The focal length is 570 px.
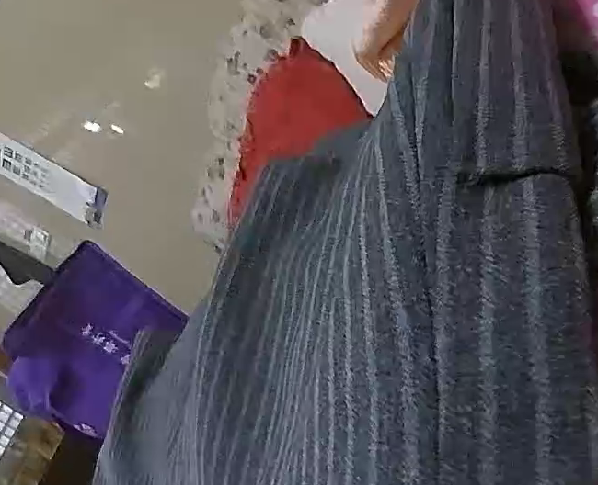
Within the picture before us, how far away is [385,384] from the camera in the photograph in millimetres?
96

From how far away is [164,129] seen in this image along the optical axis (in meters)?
1.559

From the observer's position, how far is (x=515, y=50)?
0.137 m

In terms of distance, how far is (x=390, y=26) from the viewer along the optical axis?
0.643 meters

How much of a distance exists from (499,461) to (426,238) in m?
0.048

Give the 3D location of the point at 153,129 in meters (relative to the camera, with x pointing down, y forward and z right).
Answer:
(-0.339, 1.568, -0.412)

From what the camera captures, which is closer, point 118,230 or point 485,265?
point 485,265

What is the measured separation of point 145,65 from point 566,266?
1520 mm

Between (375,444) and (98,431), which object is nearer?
(375,444)

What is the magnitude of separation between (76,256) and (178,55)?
0.733m

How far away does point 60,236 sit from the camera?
1995mm

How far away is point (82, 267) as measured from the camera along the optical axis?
86.3 centimetres

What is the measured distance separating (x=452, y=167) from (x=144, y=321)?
2.637 feet

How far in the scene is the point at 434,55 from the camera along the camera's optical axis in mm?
144

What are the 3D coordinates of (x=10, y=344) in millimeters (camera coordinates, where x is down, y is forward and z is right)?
(125, 807, -456)

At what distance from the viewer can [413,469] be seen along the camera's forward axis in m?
0.082

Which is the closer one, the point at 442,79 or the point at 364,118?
the point at 442,79

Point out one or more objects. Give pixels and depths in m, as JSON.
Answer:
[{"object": "red cloth", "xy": [305, 109], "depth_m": 0.887}, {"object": "purple bag", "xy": [85, 330], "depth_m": 0.842}]
